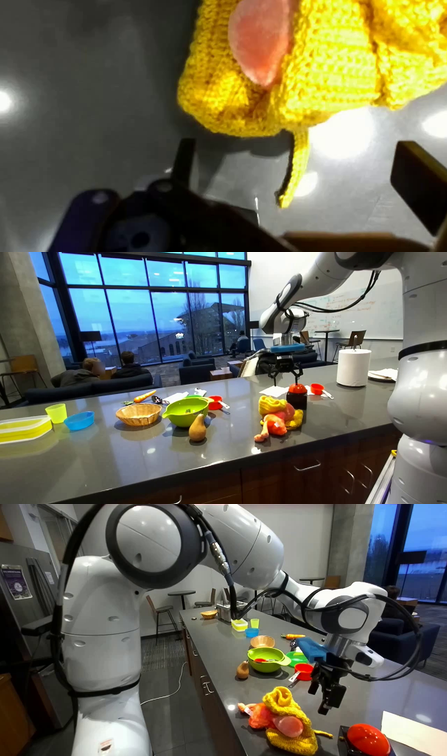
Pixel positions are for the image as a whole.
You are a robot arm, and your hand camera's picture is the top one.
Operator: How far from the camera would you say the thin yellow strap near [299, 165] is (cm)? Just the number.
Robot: 29.2
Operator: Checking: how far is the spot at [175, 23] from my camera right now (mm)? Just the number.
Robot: 300
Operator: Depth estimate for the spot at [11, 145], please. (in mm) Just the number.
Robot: 316
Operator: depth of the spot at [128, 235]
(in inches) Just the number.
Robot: 4.4
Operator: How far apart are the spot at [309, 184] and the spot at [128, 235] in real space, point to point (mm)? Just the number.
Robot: 215
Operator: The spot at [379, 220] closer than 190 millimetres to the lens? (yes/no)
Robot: no
